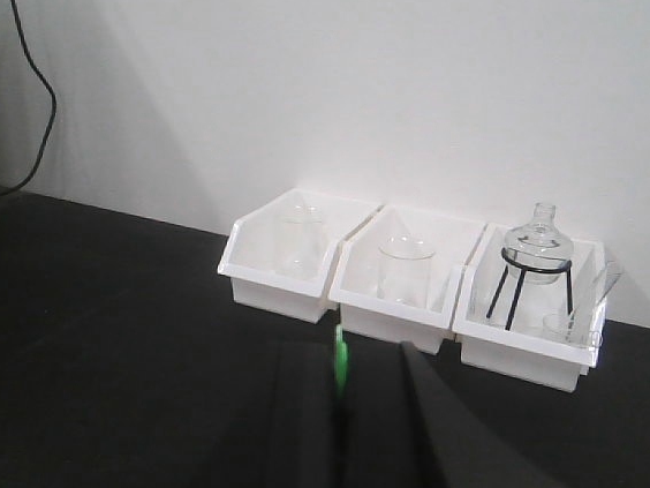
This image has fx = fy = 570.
Query: How far is the green spoon @ <340, 373> from me, looking through this camera? Tell me briefly.
Result: It's 0.114 metres away.
Query: Of the spot at <40, 338> and the spot at <93, 94>, which has the smaller depth? Tell me briefly.
Result: Closer: the spot at <40, 338>
Query: Tell me the distance between the spot at <407, 145> and the green spoon @ <340, 373>. Tell me briefly.
Result: 0.753 metres or so.
Query: Depth estimate for the spot at <204, 369>, please. Tell me briefly.
Result: 0.653 metres or so.
Query: Can you tell me whether the spot at <508, 43> or the spot at <126, 171> is closer to the camera? Tell me briefly.
Result: That's the spot at <508, 43>.
Query: Please tell me the depth of the spot at <407, 145> as seen from the camera. Tell me briefly.
Result: Approximately 0.838 metres.
